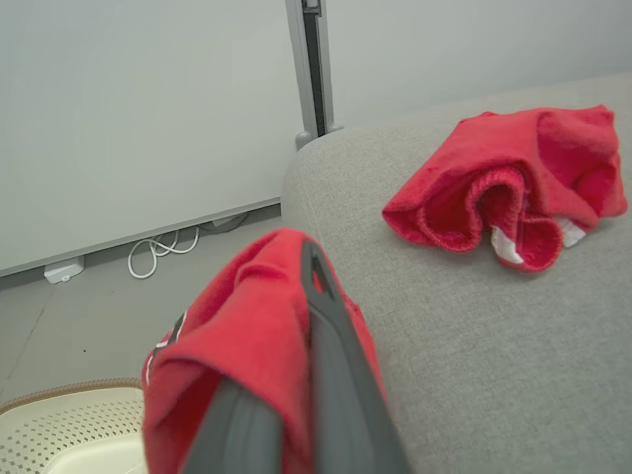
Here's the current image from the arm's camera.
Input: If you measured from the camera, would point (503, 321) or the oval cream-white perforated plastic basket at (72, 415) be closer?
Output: point (503, 321)
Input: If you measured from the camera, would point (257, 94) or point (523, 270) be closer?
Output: point (523, 270)
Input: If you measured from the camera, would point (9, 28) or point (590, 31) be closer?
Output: point (9, 28)
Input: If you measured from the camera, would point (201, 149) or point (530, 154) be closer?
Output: point (530, 154)
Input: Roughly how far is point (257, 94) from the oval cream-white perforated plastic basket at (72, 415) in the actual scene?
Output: 66.4 cm
